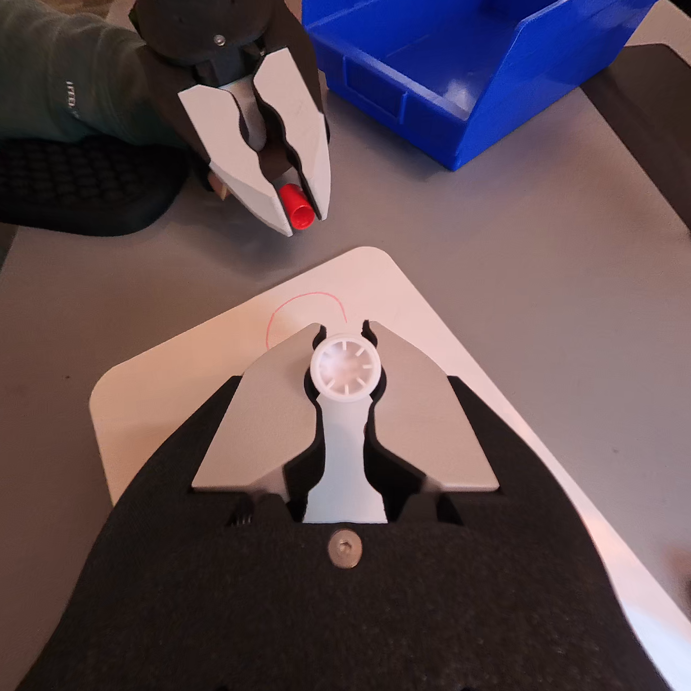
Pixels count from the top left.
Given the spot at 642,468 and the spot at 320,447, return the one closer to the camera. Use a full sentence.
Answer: Between the spot at 320,447 and the spot at 642,468, the nearer to the camera turns out to be the spot at 320,447.
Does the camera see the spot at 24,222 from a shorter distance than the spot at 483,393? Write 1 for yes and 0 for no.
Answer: 0
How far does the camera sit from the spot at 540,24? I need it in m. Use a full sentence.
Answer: In this image, the depth of the spot at 540,24 is roughly 0.179 m.
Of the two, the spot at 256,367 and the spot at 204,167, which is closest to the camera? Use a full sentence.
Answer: Checking the spot at 256,367 against the spot at 204,167, the one with less depth is the spot at 256,367.
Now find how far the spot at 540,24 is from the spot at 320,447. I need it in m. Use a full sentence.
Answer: The real-world distance between the spot at 320,447 and the spot at 540,24 is approximately 0.278 m.
